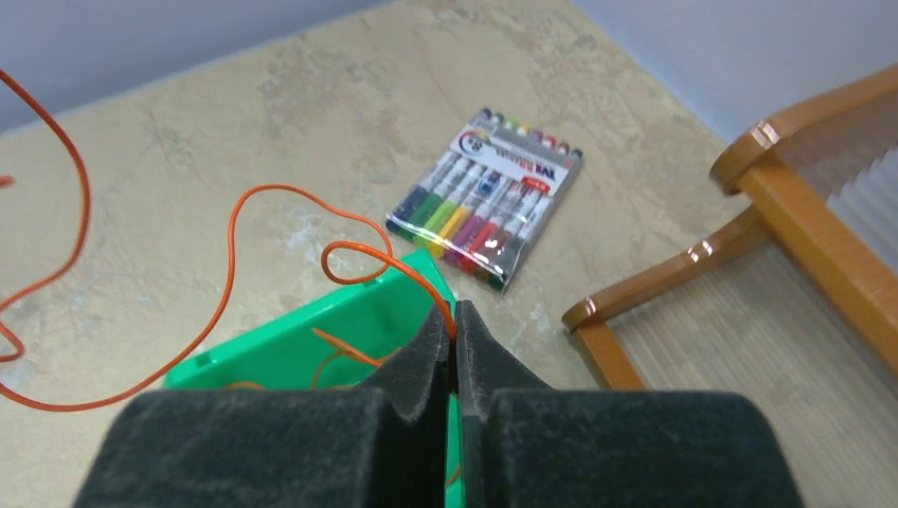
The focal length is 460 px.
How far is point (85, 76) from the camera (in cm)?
43.0
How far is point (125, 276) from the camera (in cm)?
33.3
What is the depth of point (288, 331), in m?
0.231
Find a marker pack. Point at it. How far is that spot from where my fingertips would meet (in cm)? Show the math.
Where the fingertips would meet: at (452, 308), depth ≈ 15.0 cm
Marker pack: at (472, 214), depth ≈ 34.2 cm
Forward = object depth - fingertip depth = 34.2 - 15.0 = 19.2 cm
Right of the fingertips ≈ 1.3 cm
Down from the fingertips ≈ -5.0 cm
Total distance = sqrt(forward^2 + right^2 + down^2) = sqrt(19.2^2 + 1.3^2 + (-5.0)^2) = 19.9 cm
